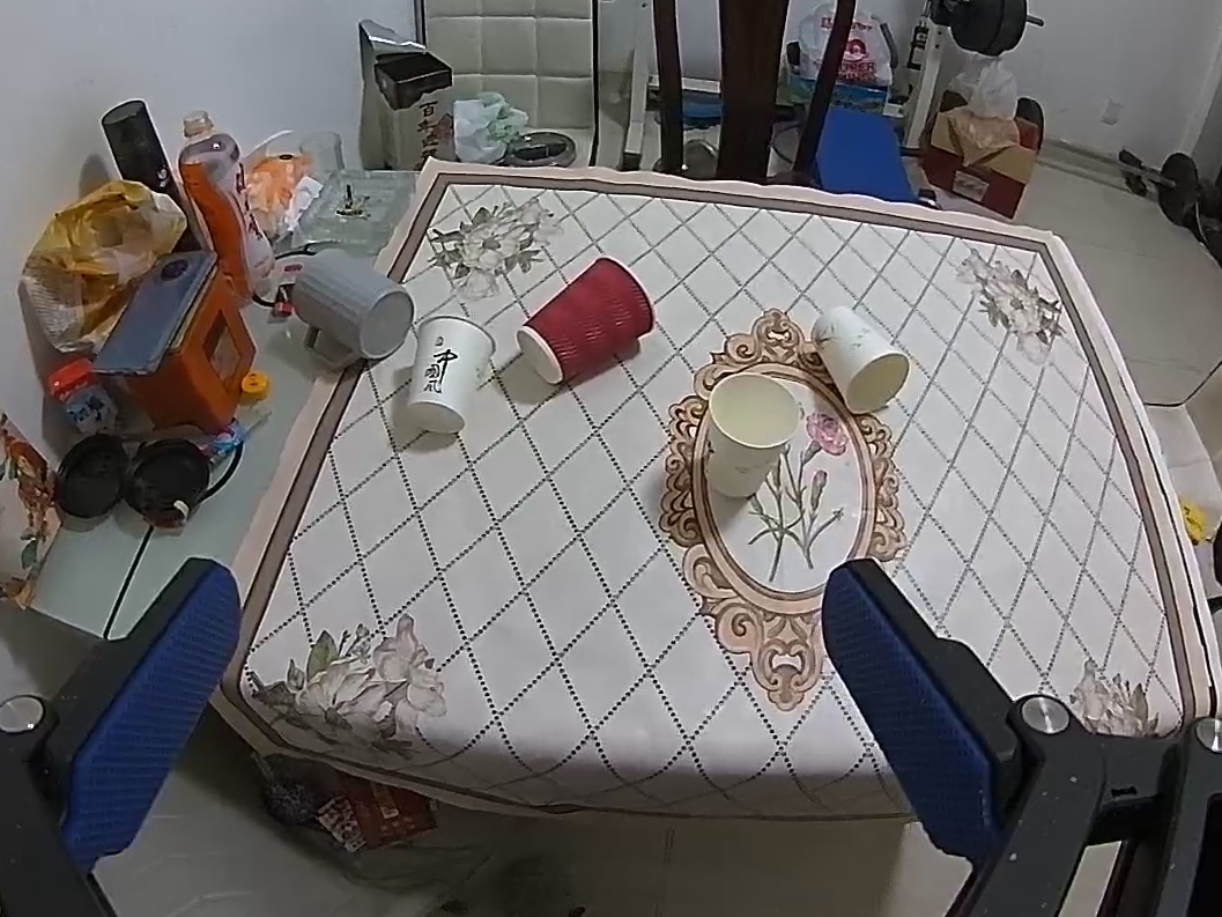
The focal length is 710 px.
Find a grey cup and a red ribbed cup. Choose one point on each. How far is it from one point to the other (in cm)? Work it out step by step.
Grey cup: pixel (352, 308), depth ~ 68.4 cm
Red ribbed cup: pixel (586, 320), depth ~ 66.5 cm
Offset in the image plane ~ 22.8 cm
Depth offset = 68.4 - 66.5 = 1.9 cm
Distance = sqrt(offset in the image plane**2 + depth offset**2) = sqrt(22.8**2 + 1.9**2) = 22.9 cm
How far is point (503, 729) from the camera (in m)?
0.471
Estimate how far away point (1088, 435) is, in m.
0.604
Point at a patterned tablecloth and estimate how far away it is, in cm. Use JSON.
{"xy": [637, 612], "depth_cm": 53.1}
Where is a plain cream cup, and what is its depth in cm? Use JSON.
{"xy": [749, 430], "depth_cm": 54.0}
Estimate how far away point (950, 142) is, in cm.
209.8
